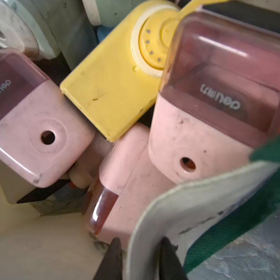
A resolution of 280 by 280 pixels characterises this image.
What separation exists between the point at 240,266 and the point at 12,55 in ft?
0.83

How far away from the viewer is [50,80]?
123mm

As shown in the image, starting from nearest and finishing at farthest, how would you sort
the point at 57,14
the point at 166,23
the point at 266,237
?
1. the point at 166,23
2. the point at 57,14
3. the point at 266,237

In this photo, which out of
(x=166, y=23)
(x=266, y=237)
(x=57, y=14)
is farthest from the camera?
(x=266, y=237)

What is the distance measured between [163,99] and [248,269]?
193 millimetres

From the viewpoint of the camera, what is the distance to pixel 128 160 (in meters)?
0.12

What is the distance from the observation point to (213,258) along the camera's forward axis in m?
0.20

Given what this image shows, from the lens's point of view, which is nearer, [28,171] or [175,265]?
[175,265]

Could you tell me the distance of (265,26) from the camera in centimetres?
6.9

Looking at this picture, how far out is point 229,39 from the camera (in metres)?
0.07

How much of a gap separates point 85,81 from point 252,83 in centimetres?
8.6

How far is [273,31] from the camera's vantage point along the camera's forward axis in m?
0.07

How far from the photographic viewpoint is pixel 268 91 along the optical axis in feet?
0.23

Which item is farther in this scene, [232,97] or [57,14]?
[57,14]

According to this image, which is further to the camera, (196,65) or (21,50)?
(21,50)

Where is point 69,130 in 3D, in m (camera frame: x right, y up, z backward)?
(-0.044, 0.006, -0.122)

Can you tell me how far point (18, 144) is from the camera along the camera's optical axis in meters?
0.12

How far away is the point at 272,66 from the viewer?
6.6 centimetres

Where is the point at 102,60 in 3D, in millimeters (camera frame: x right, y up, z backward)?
(-22, 43, -115)

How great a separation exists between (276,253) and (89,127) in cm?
20.3

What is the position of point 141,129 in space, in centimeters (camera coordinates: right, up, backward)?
(0.1, 0.6, -12.2)

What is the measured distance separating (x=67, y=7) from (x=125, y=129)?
0.09 meters
